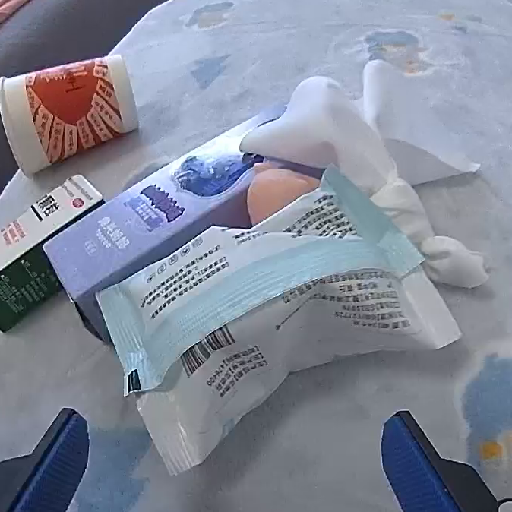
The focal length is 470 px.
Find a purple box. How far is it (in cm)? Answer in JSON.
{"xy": [153, 231], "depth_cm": 18.3}
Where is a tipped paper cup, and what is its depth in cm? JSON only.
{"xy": [68, 112], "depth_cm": 25.2}
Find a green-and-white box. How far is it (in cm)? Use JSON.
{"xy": [30, 254], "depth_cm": 19.8}
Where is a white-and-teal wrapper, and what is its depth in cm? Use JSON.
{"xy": [274, 309], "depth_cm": 13.5}
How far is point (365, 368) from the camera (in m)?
0.164
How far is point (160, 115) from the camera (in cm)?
30.3
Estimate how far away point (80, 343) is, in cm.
19.7
